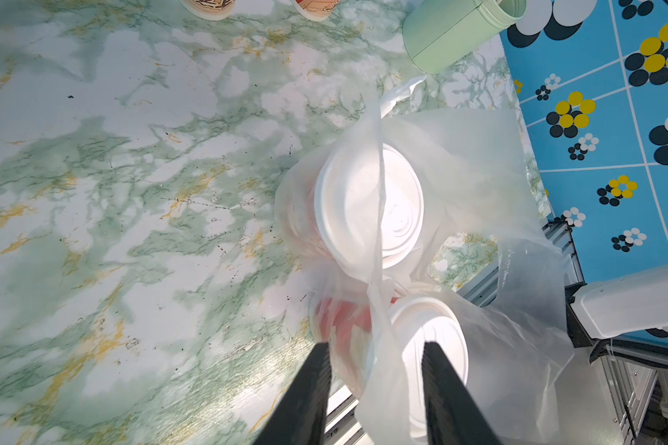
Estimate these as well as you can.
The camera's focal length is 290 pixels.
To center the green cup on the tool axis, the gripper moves 12.3cm to the right and 11.5cm up.
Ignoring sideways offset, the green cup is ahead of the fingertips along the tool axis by 40.0cm.
